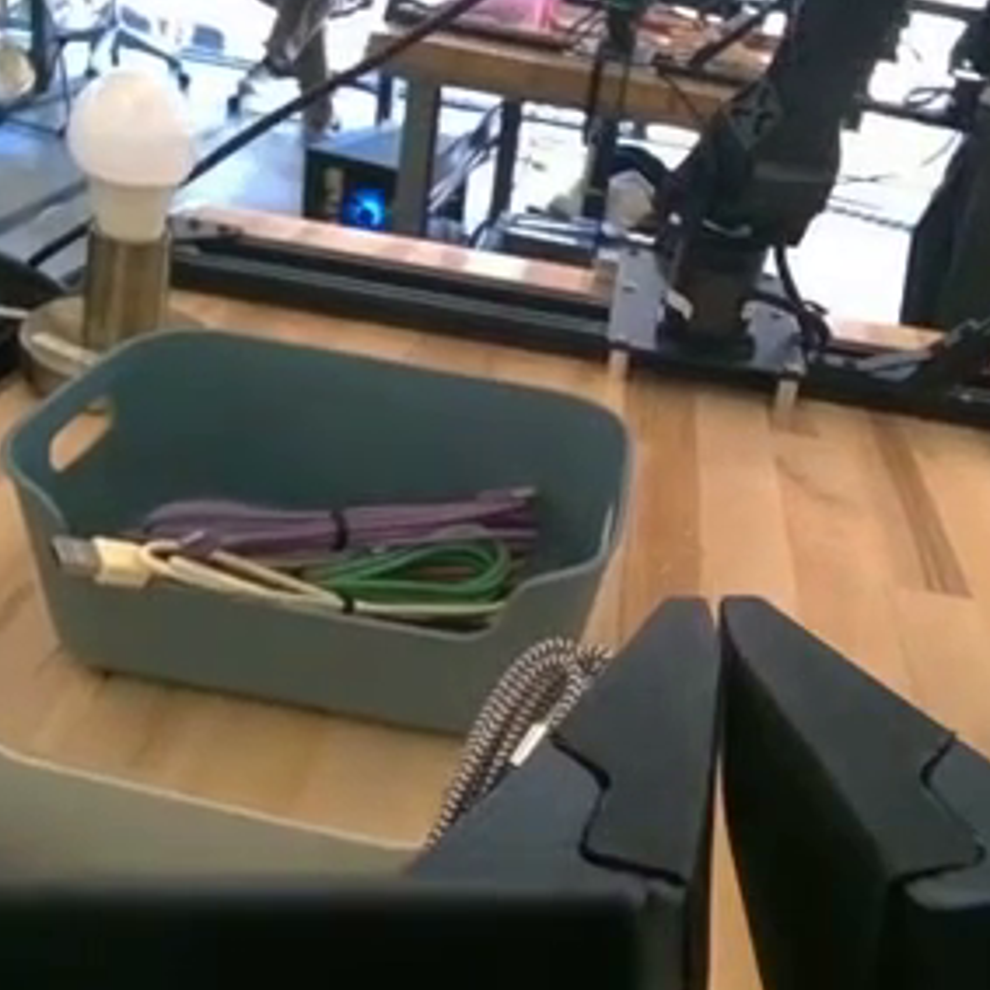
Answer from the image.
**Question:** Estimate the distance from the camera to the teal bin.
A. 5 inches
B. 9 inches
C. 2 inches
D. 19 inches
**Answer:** D. 19 inches

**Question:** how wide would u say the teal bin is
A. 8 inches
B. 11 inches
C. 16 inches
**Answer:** A. 8 inches

